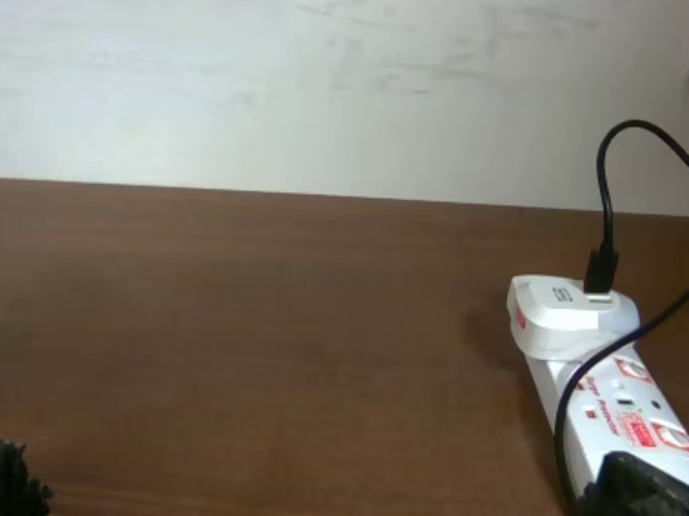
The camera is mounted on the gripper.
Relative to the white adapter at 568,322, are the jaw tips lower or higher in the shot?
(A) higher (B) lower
(B)
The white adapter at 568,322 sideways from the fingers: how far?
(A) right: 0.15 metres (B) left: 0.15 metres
(A)
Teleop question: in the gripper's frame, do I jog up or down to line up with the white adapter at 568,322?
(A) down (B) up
(A)
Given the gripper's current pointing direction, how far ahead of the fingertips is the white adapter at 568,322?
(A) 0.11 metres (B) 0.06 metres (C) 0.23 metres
(C)
